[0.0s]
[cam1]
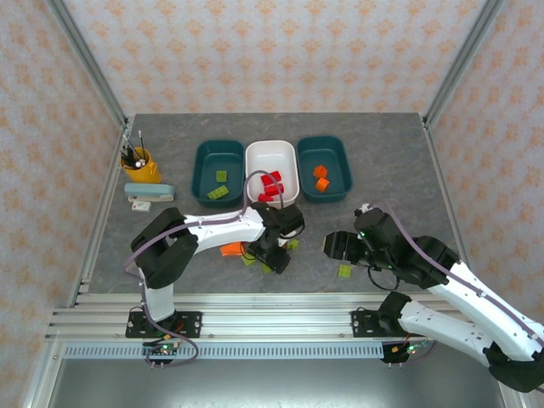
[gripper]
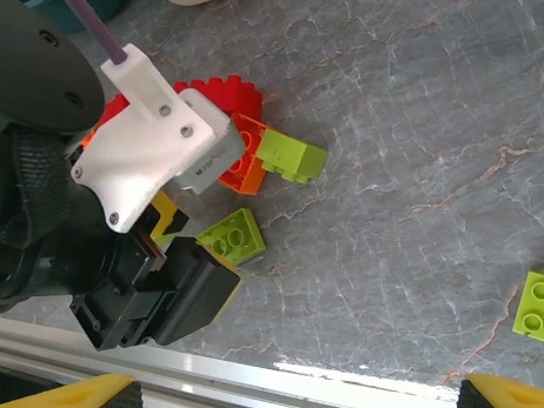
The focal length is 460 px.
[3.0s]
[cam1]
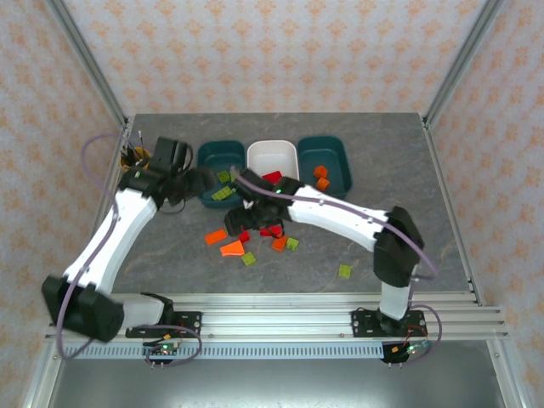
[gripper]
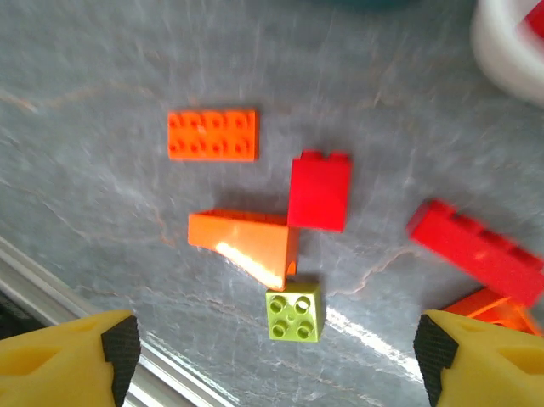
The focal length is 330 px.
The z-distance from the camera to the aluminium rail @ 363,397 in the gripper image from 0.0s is 28 centimeters.
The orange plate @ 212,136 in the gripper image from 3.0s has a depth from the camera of 22 centimeters.
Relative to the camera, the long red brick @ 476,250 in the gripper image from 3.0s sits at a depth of 16 centimeters.
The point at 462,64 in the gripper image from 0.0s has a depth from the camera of 26 centimeters.
